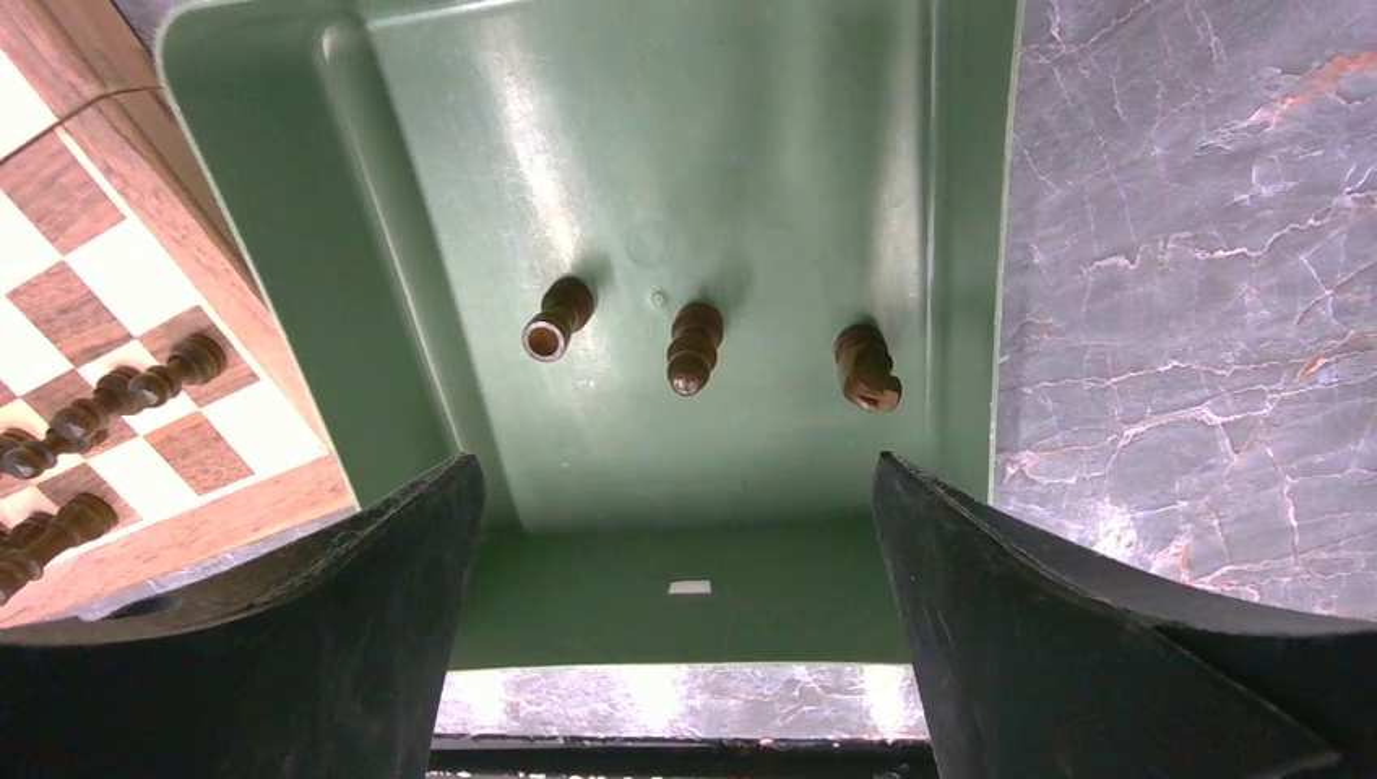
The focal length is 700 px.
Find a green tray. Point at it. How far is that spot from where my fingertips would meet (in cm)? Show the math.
Where the fingertips would meet: pixel (675, 473), depth ≈ 14.9 cm
Green tray: pixel (738, 153), depth ≈ 20.6 cm
Ahead = object depth - fingertip depth = 20.6 - 14.9 = 5.7 cm
Right of the fingertips ≈ 1.8 cm
Down from the fingertips ≈ -8.8 cm
Distance = √(ahead² + right² + down²) = √(5.7² + 1.8² + (-8.8)²) = 10.6 cm
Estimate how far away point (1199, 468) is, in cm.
24.1
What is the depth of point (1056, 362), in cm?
22.7
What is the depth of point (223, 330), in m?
0.225
